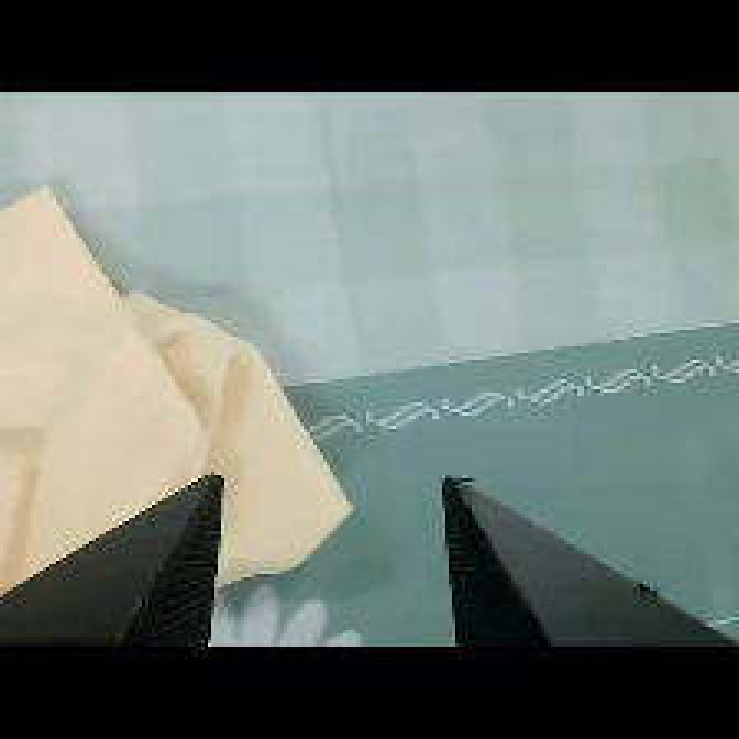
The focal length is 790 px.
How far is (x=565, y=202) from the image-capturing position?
1.193 feet

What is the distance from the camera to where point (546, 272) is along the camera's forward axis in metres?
0.359

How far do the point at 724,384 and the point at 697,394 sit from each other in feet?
0.051

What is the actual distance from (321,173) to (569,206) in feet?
0.382

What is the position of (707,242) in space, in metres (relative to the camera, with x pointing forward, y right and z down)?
(0.380, 0.174, -0.067)

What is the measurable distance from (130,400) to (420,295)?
0.438ft

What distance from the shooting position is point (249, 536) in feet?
0.931

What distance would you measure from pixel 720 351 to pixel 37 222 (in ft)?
1.009

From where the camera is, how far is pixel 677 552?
362 mm

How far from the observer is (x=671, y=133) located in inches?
14.98

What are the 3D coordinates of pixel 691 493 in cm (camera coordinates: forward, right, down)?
(36.7, 16.1, 5.1)

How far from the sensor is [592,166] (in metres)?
0.368

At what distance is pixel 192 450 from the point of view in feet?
0.913

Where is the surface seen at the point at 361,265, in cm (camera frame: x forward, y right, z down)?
(33.8, 0.7, -5.0)

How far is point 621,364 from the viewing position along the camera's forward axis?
1.195 ft

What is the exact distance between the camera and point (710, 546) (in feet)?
1.203

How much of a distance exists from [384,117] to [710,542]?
0.245 m

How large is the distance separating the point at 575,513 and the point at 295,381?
139 mm
